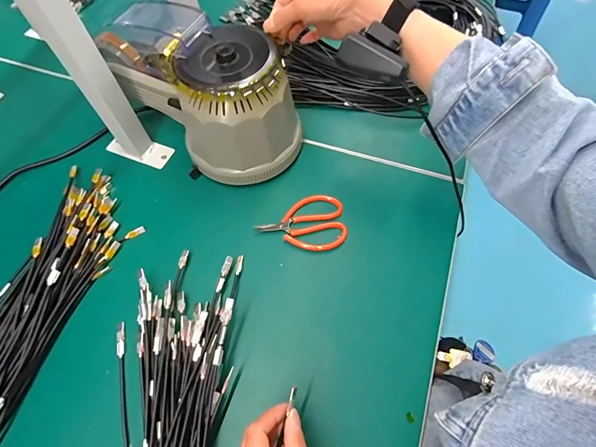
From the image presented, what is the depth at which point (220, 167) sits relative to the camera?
1.438ft

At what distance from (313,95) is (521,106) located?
30.3 cm

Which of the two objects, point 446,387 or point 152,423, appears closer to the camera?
point 152,423

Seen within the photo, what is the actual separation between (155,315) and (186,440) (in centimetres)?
12.7

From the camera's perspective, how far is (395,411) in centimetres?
35.3

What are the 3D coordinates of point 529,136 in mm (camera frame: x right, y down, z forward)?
(206, -77, 298)

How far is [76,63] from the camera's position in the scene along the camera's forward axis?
0.355 meters

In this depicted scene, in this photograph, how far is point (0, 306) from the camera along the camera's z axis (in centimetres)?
37.5

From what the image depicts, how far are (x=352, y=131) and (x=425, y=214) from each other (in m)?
0.177

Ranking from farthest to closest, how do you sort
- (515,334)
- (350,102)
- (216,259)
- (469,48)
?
1. (515,334)
2. (350,102)
3. (216,259)
4. (469,48)

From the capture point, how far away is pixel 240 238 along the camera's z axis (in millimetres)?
425

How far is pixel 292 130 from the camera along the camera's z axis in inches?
17.47

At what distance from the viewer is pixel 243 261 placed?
40.8 centimetres

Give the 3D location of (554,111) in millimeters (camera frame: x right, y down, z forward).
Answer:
(217, -95, 283)

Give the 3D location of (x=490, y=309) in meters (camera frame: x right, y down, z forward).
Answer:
(0.381, 0.170, 0.661)

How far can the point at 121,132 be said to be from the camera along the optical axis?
0.447 meters

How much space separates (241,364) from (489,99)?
35.2cm

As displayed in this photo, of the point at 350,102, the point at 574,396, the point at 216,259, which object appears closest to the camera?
the point at 574,396

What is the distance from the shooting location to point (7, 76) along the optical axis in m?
0.584

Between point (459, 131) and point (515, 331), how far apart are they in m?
0.496

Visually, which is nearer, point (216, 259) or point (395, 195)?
point (216, 259)

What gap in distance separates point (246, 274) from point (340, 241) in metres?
0.123

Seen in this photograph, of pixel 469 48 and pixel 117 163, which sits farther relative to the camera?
pixel 117 163
